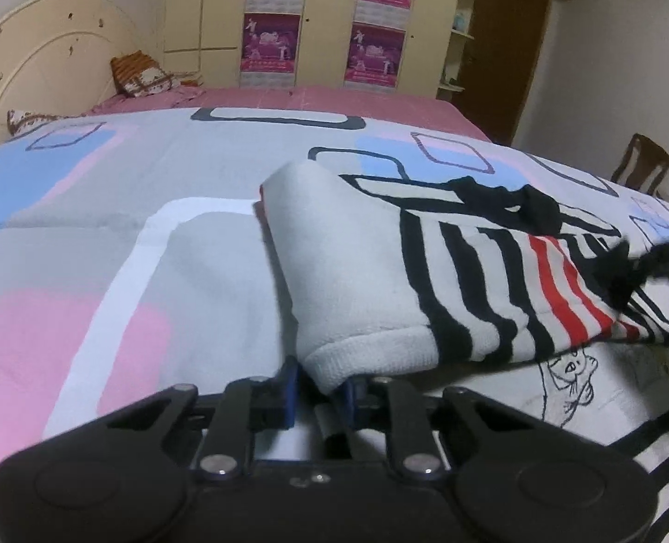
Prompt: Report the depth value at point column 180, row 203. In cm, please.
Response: It's 25.5 cm away.

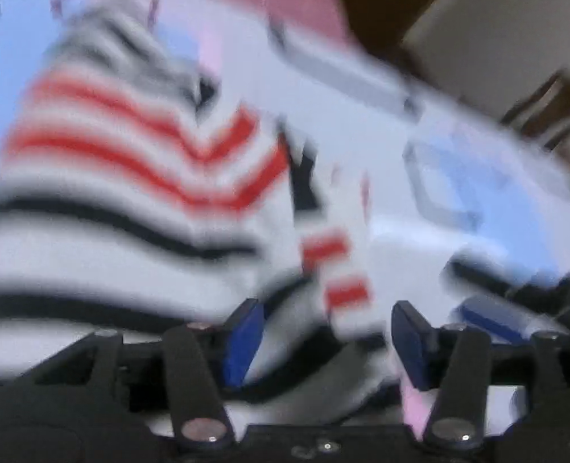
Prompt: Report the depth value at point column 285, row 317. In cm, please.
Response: It's 23.7 cm away.

